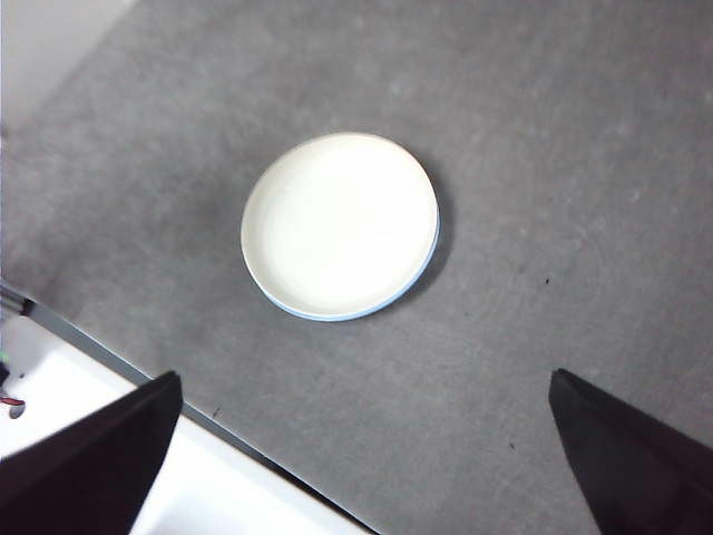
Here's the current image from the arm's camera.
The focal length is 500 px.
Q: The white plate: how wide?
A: 0.202 metres.
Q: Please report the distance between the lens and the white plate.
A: 0.523 metres.
